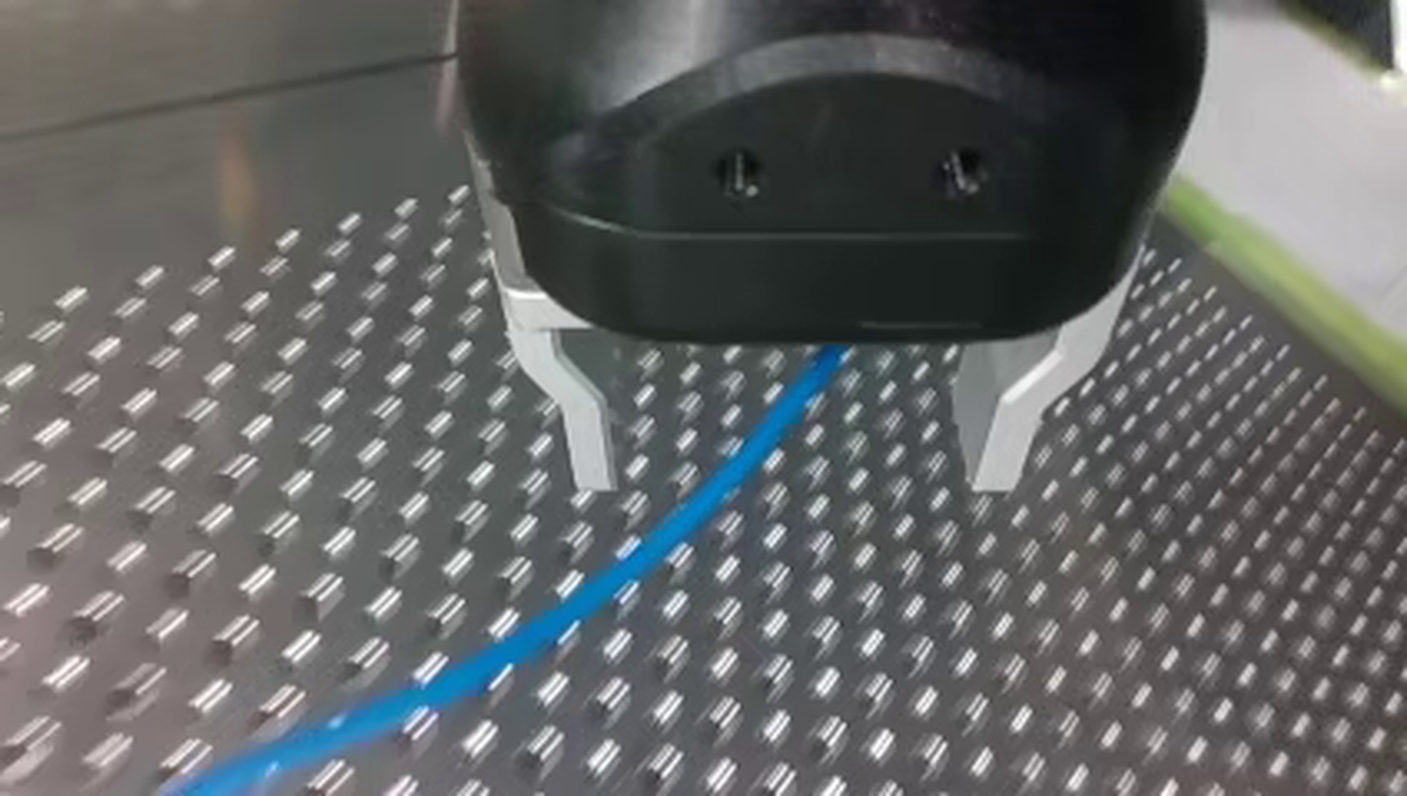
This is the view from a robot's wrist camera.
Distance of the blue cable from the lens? About 21.4cm
